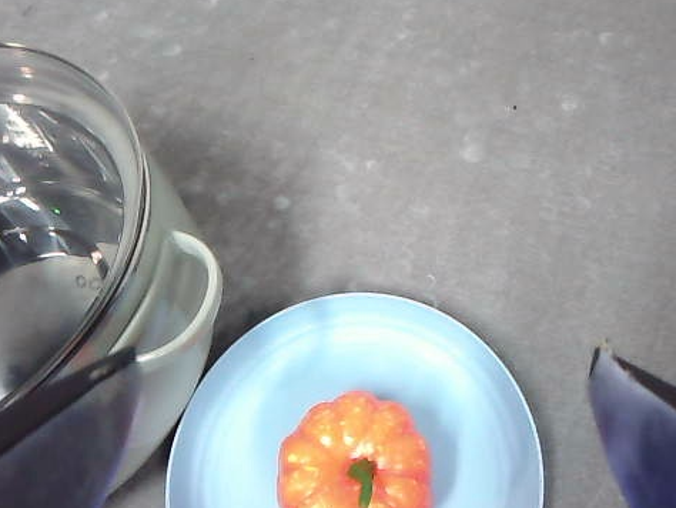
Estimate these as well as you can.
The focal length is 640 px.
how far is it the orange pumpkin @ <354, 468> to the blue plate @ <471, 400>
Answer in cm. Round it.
Around 10 centimetres
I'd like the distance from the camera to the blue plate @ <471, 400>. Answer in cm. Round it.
Around 37 centimetres
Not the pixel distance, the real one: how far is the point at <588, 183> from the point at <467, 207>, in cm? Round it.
Around 9 centimetres
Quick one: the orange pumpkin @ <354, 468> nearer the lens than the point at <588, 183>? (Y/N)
Y
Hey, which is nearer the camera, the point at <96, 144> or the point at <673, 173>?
The point at <96, 144>
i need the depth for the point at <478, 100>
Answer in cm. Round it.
Around 49 centimetres
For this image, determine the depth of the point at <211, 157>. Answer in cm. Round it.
Around 49 centimetres
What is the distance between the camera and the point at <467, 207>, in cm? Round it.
Around 44 centimetres
